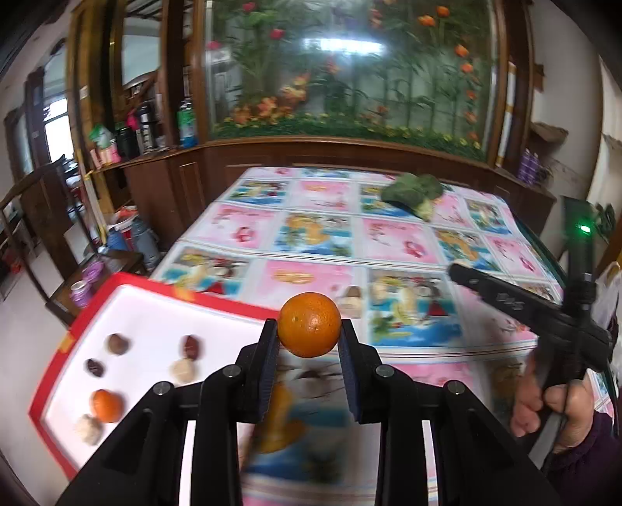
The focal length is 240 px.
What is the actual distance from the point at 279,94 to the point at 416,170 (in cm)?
88.0

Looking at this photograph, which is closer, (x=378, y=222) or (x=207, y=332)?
(x=207, y=332)

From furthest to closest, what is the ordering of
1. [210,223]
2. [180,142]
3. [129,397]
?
[180,142] > [210,223] > [129,397]

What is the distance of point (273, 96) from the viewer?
1.08 metres

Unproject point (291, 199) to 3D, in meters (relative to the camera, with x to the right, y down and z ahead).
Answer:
(-0.038, -0.138, 0.508)

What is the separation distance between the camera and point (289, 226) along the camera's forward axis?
16.75 inches

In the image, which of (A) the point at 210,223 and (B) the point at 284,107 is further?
(B) the point at 284,107

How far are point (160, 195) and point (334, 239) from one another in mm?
1397

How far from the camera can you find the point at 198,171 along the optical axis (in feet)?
4.28

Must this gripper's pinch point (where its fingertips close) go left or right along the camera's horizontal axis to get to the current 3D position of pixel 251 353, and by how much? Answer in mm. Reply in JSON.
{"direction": "left", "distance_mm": 23}

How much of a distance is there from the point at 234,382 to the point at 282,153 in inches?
52.61

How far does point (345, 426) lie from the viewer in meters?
0.18

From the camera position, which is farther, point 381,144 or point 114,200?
point 114,200

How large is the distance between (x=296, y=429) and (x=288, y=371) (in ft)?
0.20

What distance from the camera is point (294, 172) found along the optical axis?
61.0 cm

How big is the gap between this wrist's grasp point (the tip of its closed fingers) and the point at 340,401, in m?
0.12

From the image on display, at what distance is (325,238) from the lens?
39.8cm

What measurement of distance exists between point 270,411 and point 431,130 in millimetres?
1510

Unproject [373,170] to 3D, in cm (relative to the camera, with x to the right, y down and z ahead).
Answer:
(35.8, -51.6, 123.7)

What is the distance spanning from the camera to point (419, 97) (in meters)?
1.02

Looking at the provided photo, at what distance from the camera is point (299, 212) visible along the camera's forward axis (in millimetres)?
466

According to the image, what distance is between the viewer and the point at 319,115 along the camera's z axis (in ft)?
3.84

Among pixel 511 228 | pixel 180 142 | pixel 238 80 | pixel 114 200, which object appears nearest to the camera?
pixel 511 228

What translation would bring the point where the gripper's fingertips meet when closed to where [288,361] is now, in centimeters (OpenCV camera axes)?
(-2.1, 6.4, 9.9)

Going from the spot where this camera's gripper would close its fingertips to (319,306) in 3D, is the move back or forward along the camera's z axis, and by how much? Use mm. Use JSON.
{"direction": "back", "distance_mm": 20}

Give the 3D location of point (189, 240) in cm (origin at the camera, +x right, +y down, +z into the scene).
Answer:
(-20.3, -3.8, 37.3)
